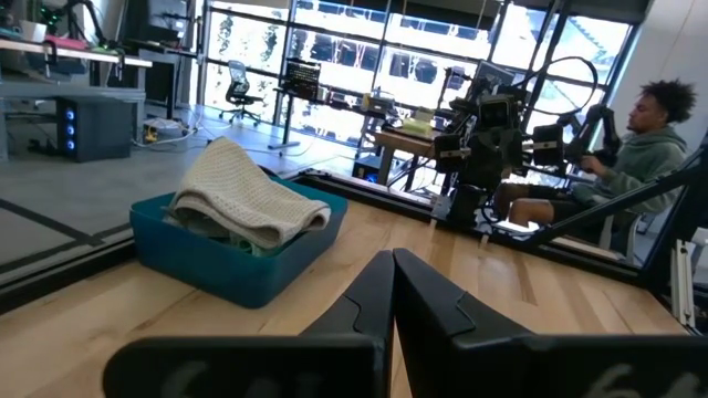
A string stretched from the spot at (250, 16) to the spot at (574, 50) would measure 345 centimetres.
From where the picture was taken, the spot at (181, 103) is about 437 centimetres away.
Between the spot at (305, 74) and the spot at (104, 188), the one more in the foreground is the spot at (104, 188).
For the spot at (250, 16) versus the spot at (85, 147), closer to the camera is the spot at (85, 147).
The picture puts the spot at (197, 268) at a depth of 38 centimetres.
Along the camera's viewing axis, the spot at (574, 50) is 355 centimetres out.
A straight line from the spot at (197, 268) to the spot at (305, 74) would be 392 centimetres long.
